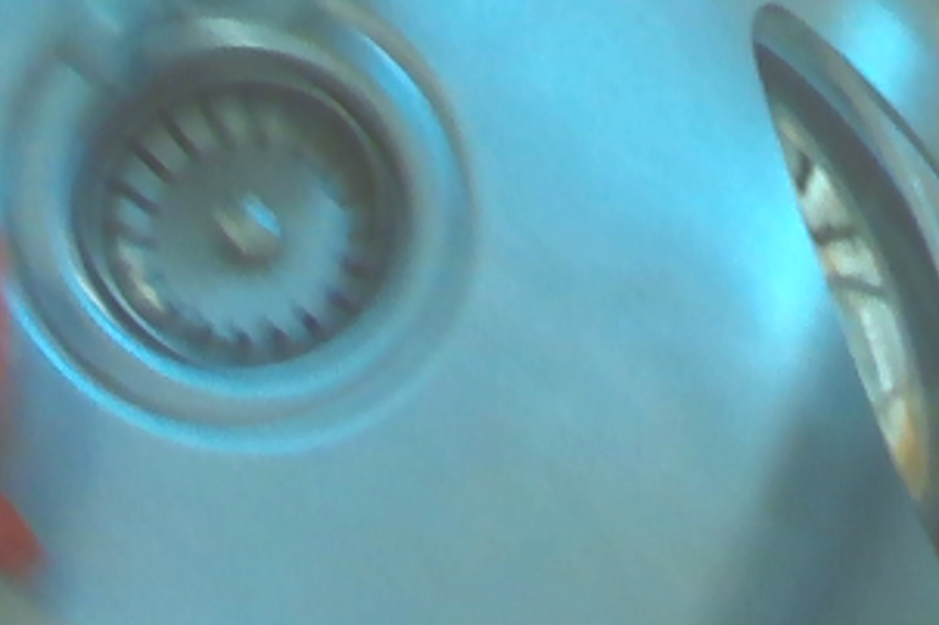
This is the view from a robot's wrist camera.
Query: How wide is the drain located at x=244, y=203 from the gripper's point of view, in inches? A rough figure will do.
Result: The drain located at x=244, y=203: about 3 in.
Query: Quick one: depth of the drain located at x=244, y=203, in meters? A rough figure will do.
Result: 0.49 m, roughly.
